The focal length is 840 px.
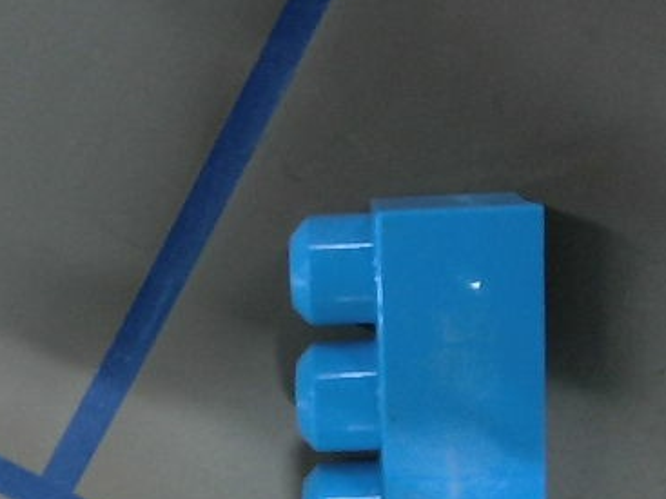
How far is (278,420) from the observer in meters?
0.23

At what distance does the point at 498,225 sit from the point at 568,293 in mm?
44

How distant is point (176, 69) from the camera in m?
0.21

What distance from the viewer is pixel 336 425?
0.20m

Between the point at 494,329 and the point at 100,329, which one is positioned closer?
the point at 494,329

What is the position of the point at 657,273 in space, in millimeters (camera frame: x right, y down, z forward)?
(83, 6, 219)

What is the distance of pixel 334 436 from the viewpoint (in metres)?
0.20

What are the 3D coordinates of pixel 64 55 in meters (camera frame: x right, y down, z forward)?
(-0.068, -0.049, 0.210)

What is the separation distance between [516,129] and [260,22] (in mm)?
70

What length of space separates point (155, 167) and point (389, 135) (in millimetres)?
60

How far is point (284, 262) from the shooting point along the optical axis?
21.9 cm

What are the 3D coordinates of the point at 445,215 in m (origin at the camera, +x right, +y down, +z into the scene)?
(0.025, -0.008, 0.188)

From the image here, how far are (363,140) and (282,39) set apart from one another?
0.03m

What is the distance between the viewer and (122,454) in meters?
0.23

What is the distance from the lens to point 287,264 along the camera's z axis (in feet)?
0.72

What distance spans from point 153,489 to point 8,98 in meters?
0.11

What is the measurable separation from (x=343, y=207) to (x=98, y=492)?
102 mm

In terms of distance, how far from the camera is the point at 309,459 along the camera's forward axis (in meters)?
0.23

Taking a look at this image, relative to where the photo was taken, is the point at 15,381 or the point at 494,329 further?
the point at 15,381

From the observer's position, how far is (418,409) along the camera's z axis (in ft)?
0.64
